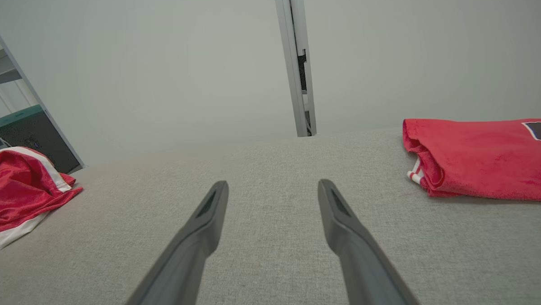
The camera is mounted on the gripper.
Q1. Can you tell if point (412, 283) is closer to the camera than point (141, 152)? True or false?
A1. true

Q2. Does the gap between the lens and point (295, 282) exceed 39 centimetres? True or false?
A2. false

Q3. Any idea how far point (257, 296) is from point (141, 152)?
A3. 89.0 centimetres

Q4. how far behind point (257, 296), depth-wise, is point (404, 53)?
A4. 42.2 centimetres

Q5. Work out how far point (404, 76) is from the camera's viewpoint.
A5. 62.6 centimetres

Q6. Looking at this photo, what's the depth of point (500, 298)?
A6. 14.2 centimetres

